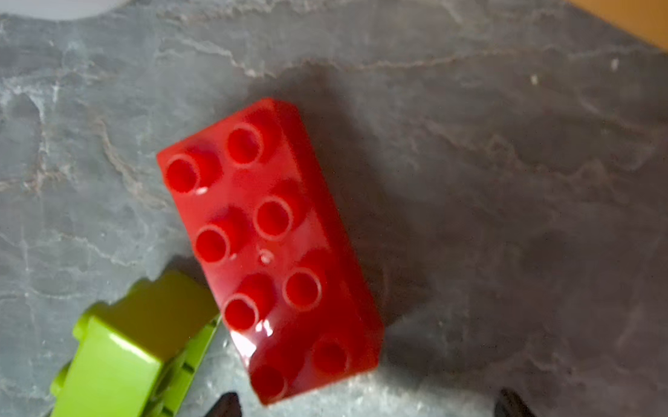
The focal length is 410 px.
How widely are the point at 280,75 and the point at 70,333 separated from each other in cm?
10.2

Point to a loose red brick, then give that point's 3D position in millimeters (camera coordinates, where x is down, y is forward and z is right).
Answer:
(269, 249), at (9, 97, -15)

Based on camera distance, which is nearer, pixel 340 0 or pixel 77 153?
pixel 340 0

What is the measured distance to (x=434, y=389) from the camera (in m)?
0.11

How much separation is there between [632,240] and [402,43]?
73 millimetres

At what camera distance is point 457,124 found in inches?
3.97

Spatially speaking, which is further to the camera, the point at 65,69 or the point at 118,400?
the point at 65,69

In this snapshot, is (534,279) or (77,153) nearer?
(534,279)

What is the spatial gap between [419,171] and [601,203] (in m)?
0.04

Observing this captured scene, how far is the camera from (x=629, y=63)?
0.296 ft

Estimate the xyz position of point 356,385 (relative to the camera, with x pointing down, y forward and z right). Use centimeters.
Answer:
(4.7, 11.8, 0.7)

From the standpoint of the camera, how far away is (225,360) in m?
0.13

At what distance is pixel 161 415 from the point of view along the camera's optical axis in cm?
13.0

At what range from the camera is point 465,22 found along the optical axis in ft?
0.32

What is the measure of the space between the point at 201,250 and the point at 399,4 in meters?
0.07

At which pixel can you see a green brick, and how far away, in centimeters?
[109,400], 9.8 centimeters

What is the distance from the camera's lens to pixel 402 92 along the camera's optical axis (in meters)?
0.10

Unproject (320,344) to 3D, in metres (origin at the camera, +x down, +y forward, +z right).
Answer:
(0.028, 0.094, -0.003)

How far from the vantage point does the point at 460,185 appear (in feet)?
0.34
